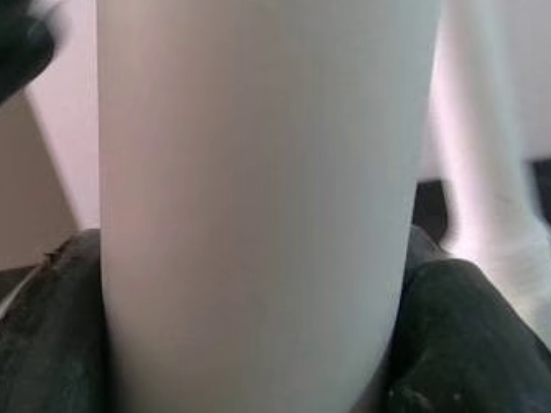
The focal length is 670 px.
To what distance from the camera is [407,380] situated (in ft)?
0.22

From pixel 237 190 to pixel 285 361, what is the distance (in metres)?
0.02

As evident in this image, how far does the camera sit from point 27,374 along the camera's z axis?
2.35 inches

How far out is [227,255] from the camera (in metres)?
0.06

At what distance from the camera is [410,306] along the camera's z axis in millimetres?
75

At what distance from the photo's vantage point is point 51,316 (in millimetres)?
66

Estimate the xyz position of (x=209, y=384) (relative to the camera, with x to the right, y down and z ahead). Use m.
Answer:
(-0.007, 0.018, 0.066)

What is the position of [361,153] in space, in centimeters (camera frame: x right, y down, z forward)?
(0.8, -0.5, 6.3)

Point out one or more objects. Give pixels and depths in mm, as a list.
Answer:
- leg (262,139): 59 mm

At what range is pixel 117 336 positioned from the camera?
7.0cm

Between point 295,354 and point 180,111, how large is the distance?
0.085 feet

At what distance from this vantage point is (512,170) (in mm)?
266

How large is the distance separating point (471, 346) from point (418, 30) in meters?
0.03

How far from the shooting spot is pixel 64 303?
0.07 metres
